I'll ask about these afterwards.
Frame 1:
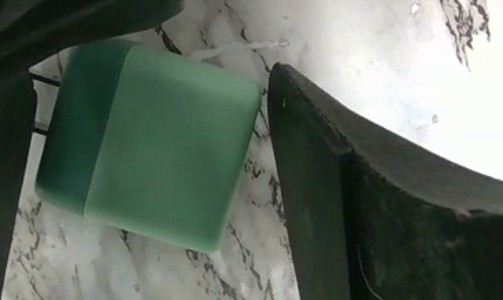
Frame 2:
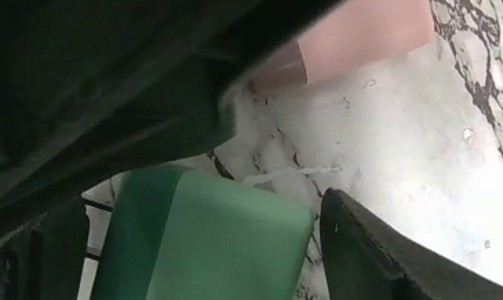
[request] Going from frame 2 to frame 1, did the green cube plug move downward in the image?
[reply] no
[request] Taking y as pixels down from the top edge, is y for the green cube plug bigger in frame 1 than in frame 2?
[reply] no
